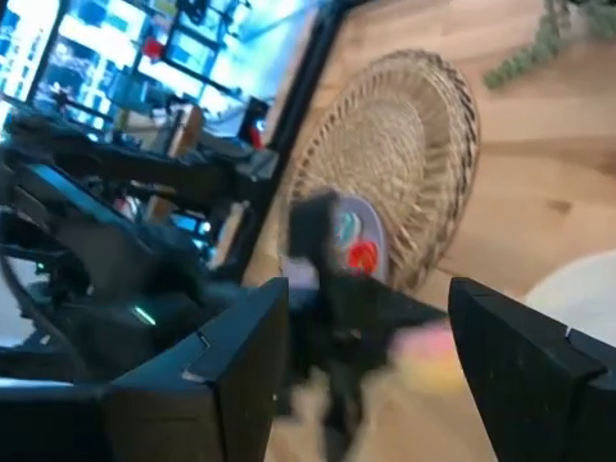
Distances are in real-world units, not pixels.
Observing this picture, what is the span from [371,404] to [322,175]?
0.340 m

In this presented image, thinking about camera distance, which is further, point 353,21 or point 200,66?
point 200,66

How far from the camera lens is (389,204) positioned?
0.481 meters

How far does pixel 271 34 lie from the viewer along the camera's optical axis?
358.5 cm

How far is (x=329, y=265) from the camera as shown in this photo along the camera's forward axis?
0.276 metres

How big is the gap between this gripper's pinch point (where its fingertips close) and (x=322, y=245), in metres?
0.175

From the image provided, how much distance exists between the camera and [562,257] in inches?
11.83

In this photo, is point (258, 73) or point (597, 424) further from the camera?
point (258, 73)

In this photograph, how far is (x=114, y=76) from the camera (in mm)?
3925

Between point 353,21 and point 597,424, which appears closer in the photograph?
point 597,424

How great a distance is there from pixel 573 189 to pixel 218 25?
4408 millimetres

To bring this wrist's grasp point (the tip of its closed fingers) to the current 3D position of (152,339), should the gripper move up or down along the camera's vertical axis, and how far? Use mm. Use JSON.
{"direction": "down", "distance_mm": 48}

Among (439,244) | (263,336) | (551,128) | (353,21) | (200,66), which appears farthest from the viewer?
(200,66)

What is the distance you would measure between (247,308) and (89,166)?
54.0 centimetres

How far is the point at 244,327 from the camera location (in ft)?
0.252

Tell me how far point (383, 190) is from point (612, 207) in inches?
9.98

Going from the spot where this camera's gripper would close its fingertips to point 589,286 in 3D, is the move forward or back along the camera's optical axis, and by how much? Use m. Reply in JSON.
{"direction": "forward", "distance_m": 0.159}

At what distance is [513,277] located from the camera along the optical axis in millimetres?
329

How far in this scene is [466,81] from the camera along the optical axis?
0.434 m

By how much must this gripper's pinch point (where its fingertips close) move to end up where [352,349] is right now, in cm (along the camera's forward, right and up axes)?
(16.0, 1.0, -5.9)

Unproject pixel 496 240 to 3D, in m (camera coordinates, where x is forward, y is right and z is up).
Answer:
(0.353, 0.165, -0.008)

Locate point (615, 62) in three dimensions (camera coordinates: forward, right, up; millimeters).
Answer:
(307, 243, 133)

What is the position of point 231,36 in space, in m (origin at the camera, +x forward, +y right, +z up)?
(4.167, -0.748, 1.929)

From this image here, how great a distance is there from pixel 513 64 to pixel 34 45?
14.673ft

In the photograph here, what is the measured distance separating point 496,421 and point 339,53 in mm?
720

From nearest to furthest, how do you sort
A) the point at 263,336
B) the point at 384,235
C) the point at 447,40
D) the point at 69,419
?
the point at 69,419 < the point at 263,336 < the point at 384,235 < the point at 447,40

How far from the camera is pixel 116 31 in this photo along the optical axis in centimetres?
388.4
